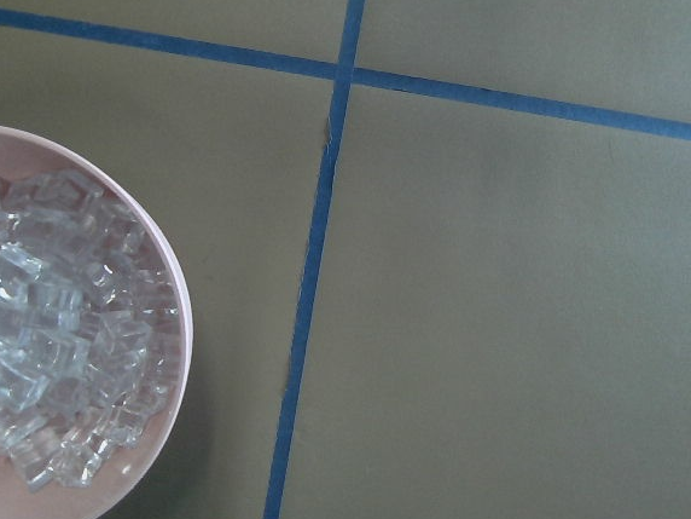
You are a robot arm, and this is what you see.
Prompt: Could you check if the spot at (679,44) is closer to the camera than 50 cm? Format: JSON
Response: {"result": true}

Prompt: Could you check if the spot at (295,447) is closer to the camera than 16 cm? Format: JSON
Response: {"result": false}

Prompt: Could you check if the spot at (158,199) is closer to the camera than 10 cm? Format: JSON
Response: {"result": false}

Prompt: Could you check if the spot at (51,162) is closer to the camera than 20 cm? Format: JSON
Response: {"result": false}

Prompt: Could you check if the spot at (416,439) is closer to the camera than 71 cm? Format: JSON
Response: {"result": true}

Prompt: Could you check if the spot at (158,416) is closer to the camera than 40 cm? Format: JSON
Response: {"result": true}

Prompt: The spot at (666,472) — depth? (in centimeters) Format: JSON
Response: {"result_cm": 36.3}

Prompt: How far would I have to move to get from the spot at (51,162) to the spot at (666,472) in a straight line? (in centimeters) Format: JSON
Response: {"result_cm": 41.0}

